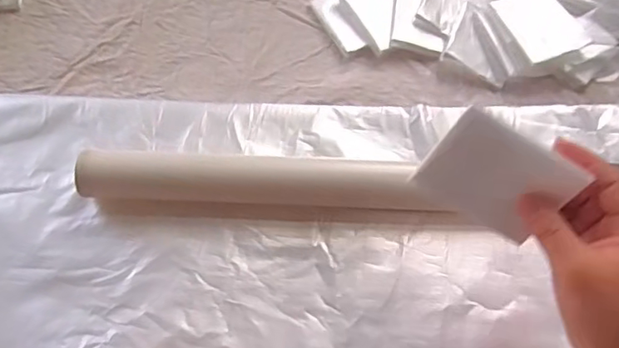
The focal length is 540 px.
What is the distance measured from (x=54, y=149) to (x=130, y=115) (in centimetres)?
7.2

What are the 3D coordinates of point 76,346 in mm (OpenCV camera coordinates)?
(-170, 126, 391)

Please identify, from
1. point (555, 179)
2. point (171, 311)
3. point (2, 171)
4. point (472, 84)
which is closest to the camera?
point (555, 179)

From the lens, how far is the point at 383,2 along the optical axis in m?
0.54

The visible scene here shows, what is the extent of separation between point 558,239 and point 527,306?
109 millimetres

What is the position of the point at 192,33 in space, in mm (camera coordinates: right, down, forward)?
(-118, -142, 543)

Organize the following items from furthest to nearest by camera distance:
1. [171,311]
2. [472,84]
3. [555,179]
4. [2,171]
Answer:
[472,84], [2,171], [171,311], [555,179]

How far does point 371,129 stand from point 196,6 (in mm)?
231

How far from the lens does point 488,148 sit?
0.32 meters

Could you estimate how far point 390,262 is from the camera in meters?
0.42

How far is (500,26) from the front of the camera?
512 mm

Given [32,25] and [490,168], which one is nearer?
[490,168]

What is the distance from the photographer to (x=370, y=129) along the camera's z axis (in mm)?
481

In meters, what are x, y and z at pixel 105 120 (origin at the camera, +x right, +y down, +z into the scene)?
(-0.184, -0.048, 0.483)

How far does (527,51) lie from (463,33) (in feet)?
0.20

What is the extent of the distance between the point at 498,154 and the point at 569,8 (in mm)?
289

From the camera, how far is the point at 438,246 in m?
0.42

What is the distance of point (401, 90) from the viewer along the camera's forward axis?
20.10 inches

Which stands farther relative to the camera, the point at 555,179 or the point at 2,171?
the point at 2,171

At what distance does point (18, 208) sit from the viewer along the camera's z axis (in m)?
0.44

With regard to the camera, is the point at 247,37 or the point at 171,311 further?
the point at 247,37

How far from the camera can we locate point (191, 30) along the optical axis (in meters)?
0.54

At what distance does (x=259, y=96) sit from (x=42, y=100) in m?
0.20
